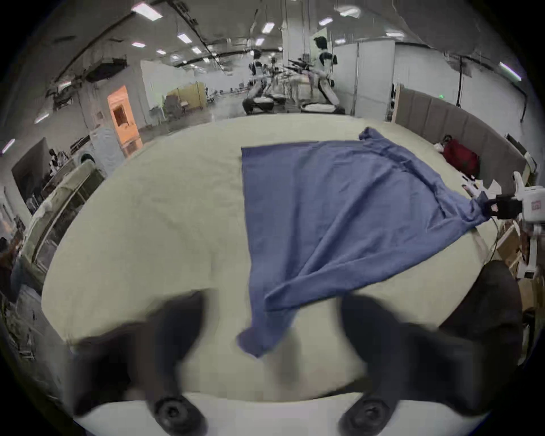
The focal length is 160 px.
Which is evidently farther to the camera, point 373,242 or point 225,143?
point 225,143

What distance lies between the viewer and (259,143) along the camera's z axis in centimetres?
49.0

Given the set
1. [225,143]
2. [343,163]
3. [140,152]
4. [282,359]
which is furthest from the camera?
[140,152]

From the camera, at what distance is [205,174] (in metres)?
0.368

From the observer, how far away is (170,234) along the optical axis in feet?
0.783

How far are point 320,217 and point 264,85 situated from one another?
402.9cm

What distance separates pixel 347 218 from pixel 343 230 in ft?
0.080

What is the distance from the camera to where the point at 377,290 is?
158 millimetres

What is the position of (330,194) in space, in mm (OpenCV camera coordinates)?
(106, -43, 281)

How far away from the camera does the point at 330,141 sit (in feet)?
1.569

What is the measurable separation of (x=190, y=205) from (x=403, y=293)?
37.6 centimetres

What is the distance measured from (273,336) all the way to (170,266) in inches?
6.60

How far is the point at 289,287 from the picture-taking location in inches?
6.52

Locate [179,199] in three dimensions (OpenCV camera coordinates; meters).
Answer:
(-0.197, -0.040, 0.304)

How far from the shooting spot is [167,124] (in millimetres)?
4331

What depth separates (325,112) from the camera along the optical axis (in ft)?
6.757

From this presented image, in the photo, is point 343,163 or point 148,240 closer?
point 148,240

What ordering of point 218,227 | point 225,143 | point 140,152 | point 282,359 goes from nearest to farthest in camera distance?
point 282,359
point 218,227
point 225,143
point 140,152

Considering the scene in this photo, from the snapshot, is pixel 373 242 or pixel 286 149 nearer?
pixel 373 242

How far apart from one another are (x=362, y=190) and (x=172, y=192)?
0.409 metres

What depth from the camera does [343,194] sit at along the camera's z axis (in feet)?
0.921

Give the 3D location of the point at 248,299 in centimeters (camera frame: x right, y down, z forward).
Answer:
(-2.7, 9.1, 16.6)

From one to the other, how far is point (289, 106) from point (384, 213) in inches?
178.13
